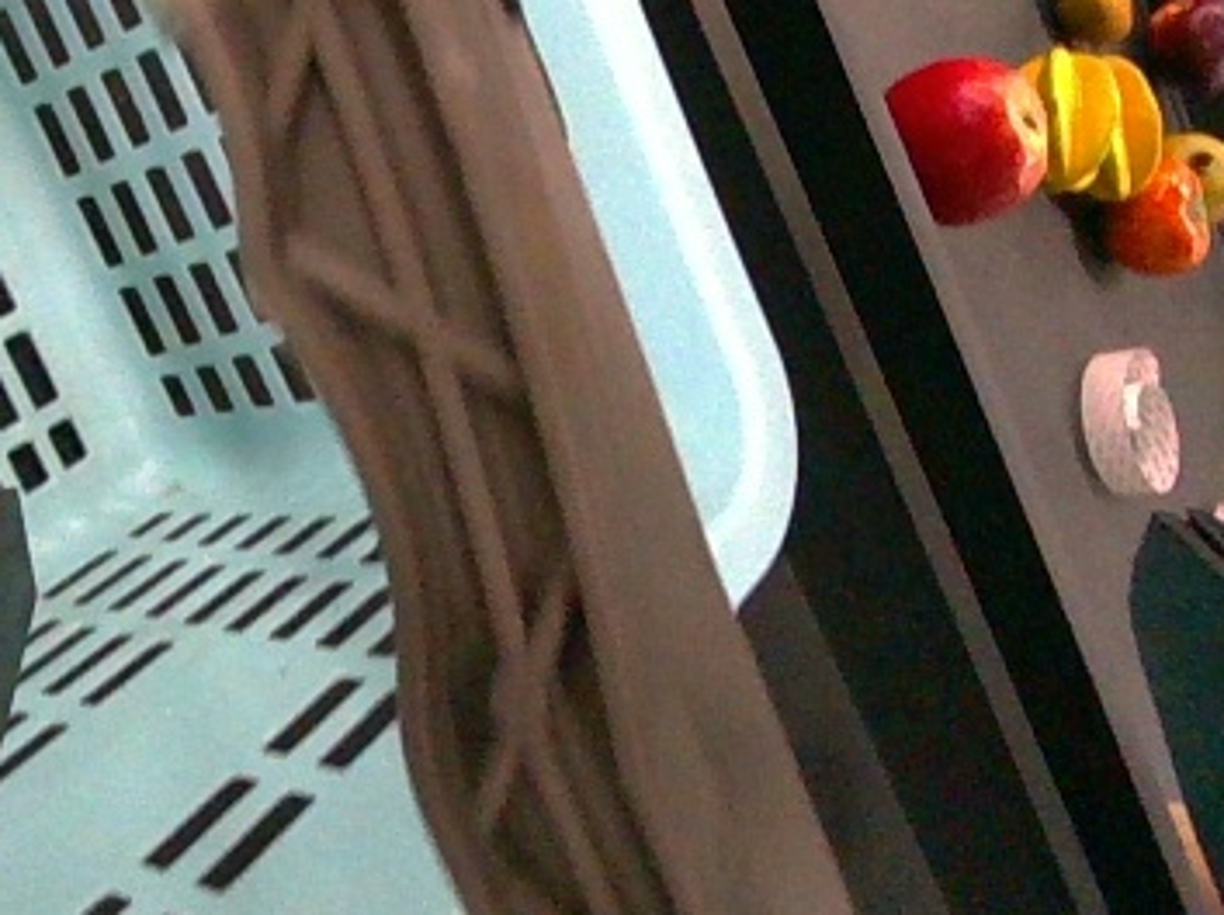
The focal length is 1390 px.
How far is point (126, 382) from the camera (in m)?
0.399
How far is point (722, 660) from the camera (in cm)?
7.2
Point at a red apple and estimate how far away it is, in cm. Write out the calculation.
Position in the image: (972, 116)
Endpoints: (947, 61), (1007, 208)
Apparent size = sqrt((1007 - 947)^2 + (208 - 61)^2) = 159 px
Real size ≈ 9.1 cm
Depth = focal length * real size / apparent size = 1390 * 9.1 / 159 = 79.6 cm
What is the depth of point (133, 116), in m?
0.363
